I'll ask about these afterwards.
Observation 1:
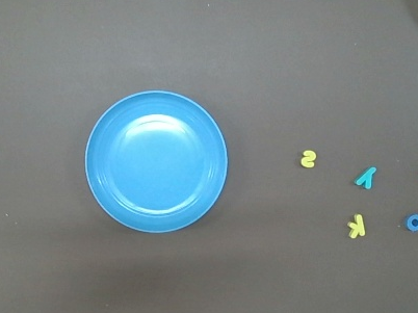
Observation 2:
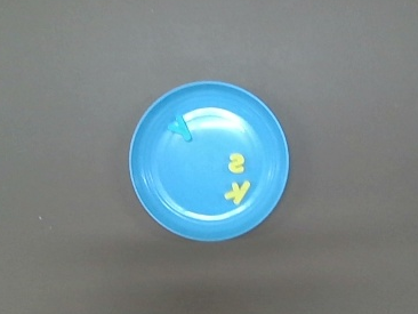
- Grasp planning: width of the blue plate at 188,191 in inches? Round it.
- 8 inches
